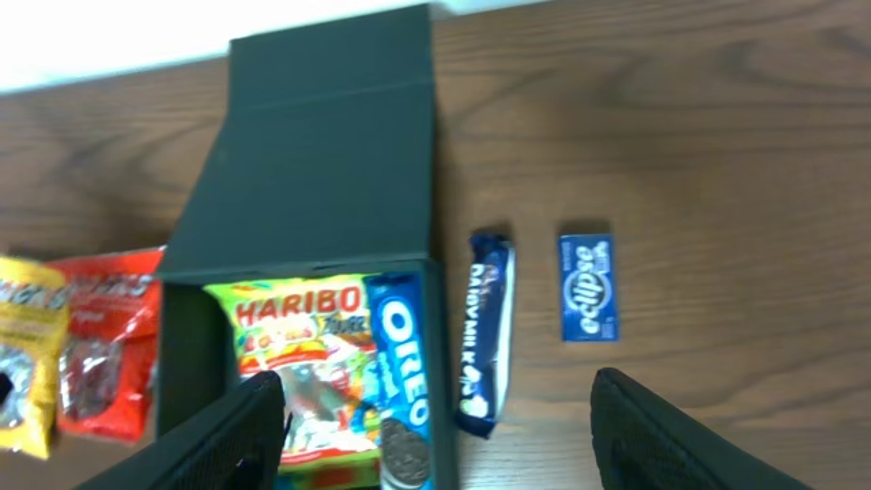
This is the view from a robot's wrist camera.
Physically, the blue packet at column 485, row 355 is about 14.5 centimeters in length.
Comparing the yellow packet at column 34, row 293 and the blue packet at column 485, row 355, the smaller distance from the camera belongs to the blue packet.
